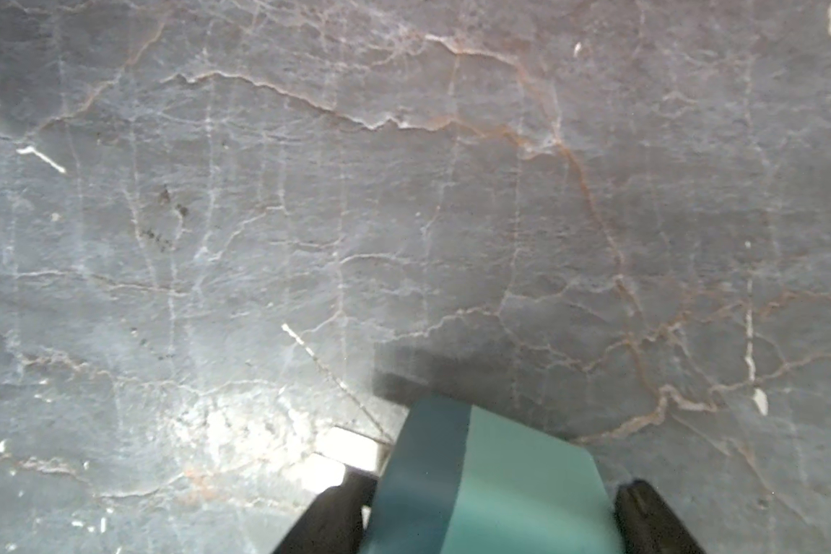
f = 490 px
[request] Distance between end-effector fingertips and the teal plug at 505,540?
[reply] Something like 0.5in.
